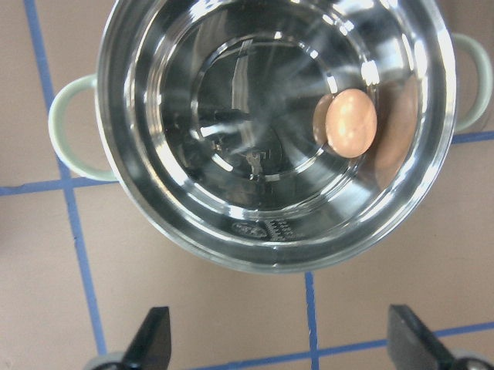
How deep is the pot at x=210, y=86 relative to the fingertips, in the gripper's pointing direction?
=> Along the gripper's pointing direction, the pot lies ahead of the fingertips by 6.4 in.
With respect to the gripper, is the pot located on the left or on the right?
=> Measured against the claw, the pot lies left.
What's the forward offset of the egg at x=350, y=116 from the fingertips along the tool axis?
=> The gripper's remaining advance to be level with the egg at x=350, y=116 is 5.6 in.
What left/right and up/down correction puts the egg at x=350, y=116 dead ahead of the jaws?
=> To center the egg at x=350, y=116 on the tool axis, the gripper moves 2.8 in to the right and 4.0 in up.
